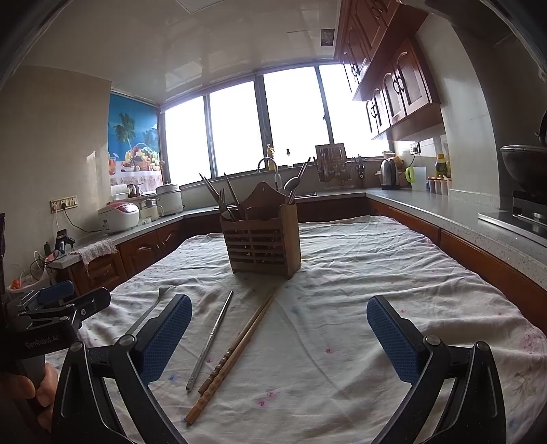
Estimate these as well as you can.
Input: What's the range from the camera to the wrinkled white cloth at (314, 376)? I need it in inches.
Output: The wrinkled white cloth at (314, 376) is at a depth of 6.6 in.
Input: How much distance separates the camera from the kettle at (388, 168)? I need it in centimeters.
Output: The kettle at (388, 168) has a depth from the camera of 130.9 cm.
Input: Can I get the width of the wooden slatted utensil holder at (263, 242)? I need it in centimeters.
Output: The physical width of the wooden slatted utensil holder at (263, 242) comes out to 15.7 cm.
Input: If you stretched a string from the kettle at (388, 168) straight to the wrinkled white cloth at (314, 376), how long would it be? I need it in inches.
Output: The vector from the kettle at (388, 168) to the wrinkled white cloth at (314, 376) has a length of 59.0 in.
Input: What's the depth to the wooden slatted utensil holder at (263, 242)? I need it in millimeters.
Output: The wooden slatted utensil holder at (263, 242) has a depth from the camera of 400 mm.
